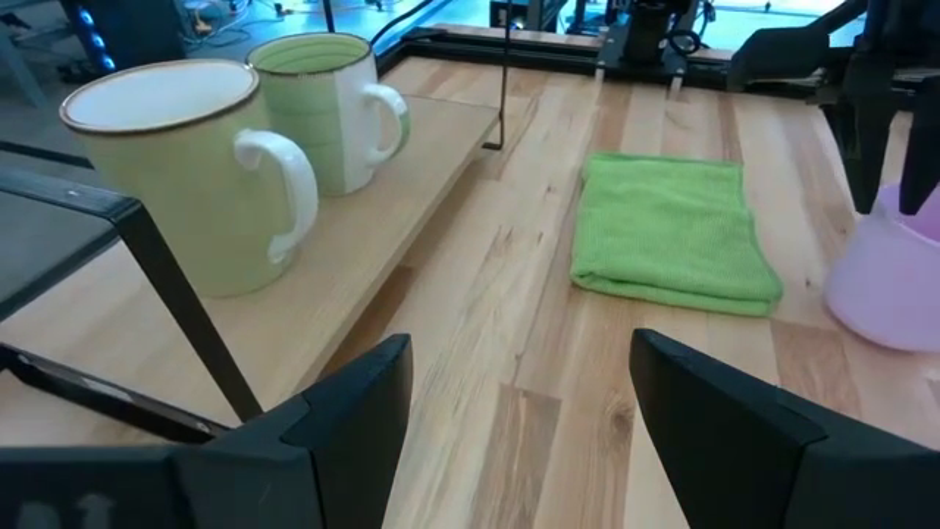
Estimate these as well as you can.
Input: if the hand moves 0.26m straight ahead, does it still fall short of the mug located at 226,159
(Y/N)
Output: N
Input: left or right for the mug located at 226,159
Output: I'd say left.
